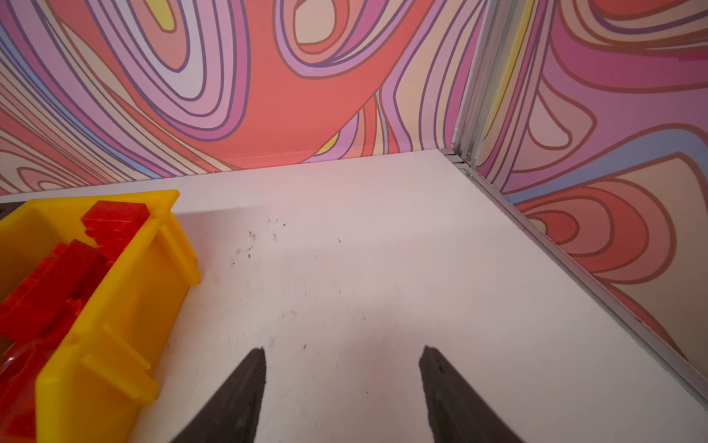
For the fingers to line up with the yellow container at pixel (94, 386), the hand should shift 120 mm to the left.
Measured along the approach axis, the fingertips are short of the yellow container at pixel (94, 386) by 14 mm.
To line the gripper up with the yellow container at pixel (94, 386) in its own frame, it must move 36 mm down.
